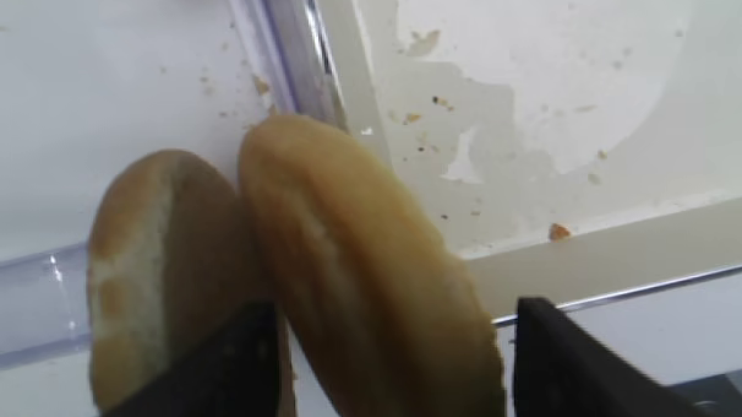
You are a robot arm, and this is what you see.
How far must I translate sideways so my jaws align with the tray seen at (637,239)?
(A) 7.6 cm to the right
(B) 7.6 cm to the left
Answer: A
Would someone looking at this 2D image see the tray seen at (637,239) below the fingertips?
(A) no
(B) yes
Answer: A
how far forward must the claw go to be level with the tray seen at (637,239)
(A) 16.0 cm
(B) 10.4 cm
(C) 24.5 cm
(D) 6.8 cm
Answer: D
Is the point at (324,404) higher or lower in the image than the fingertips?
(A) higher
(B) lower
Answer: B
